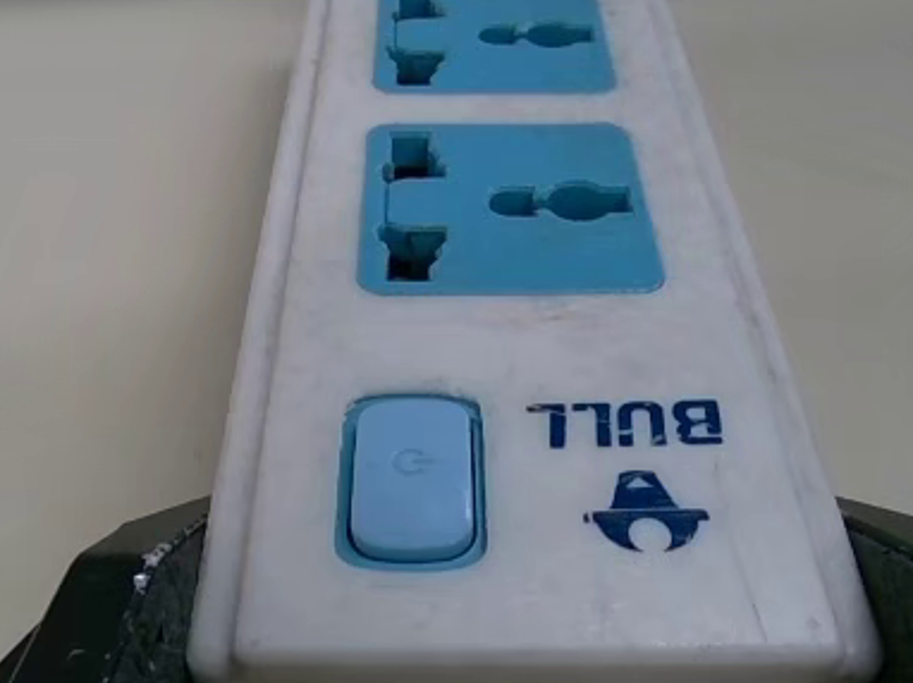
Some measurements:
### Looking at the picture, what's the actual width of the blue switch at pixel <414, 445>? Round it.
1 centimeter

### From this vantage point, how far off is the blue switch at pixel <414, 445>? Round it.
8 centimeters

